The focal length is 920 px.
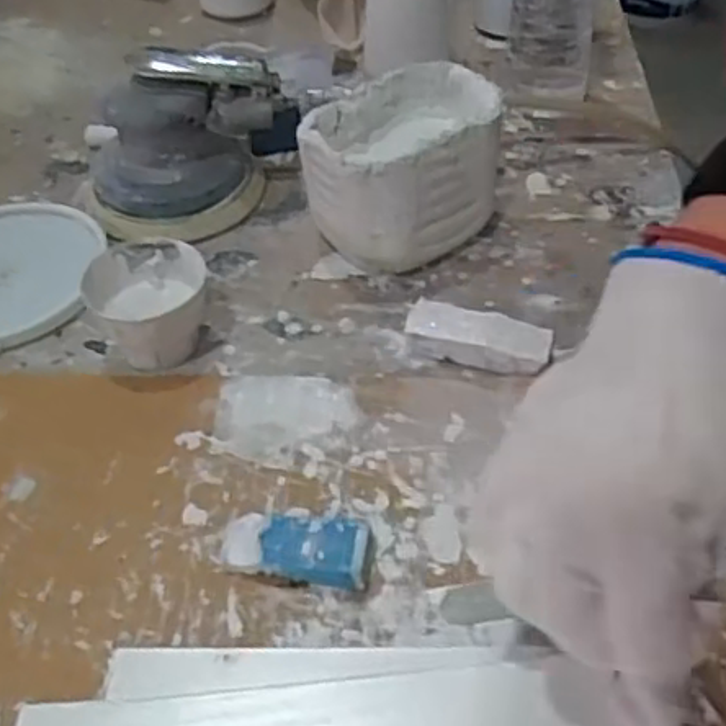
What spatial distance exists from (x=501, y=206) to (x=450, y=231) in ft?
0.233

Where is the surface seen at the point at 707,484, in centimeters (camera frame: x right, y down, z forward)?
(10.3, 3.6, 27.8)

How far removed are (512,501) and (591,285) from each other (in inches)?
10.11

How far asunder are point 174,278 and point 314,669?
0.250 metres

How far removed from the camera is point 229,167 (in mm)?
572

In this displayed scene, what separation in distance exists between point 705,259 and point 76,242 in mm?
391

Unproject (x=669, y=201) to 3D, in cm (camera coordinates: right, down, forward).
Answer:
(19.6, -10.3, 58.0)

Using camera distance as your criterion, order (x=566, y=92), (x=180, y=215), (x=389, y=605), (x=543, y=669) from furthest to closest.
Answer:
(x=566, y=92), (x=180, y=215), (x=389, y=605), (x=543, y=669)

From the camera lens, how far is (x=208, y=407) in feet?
1.517

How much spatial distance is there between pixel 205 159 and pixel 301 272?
0.097 metres

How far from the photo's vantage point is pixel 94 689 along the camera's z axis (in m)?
0.370

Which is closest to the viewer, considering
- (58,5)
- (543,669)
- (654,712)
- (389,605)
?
(654,712)

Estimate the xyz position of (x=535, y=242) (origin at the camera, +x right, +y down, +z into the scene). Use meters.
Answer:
(0.105, -0.073, 0.555)

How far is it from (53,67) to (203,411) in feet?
1.352

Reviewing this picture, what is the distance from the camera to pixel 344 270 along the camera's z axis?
544mm

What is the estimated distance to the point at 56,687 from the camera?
1.217 feet

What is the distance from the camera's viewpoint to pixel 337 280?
21.24 inches

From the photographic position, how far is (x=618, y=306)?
12.23 inches

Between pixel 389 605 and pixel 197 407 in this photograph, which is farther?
pixel 197 407

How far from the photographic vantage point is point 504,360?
473 mm

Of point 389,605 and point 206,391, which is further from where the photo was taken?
point 206,391

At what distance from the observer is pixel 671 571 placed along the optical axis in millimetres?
268

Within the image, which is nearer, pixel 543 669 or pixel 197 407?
pixel 543 669
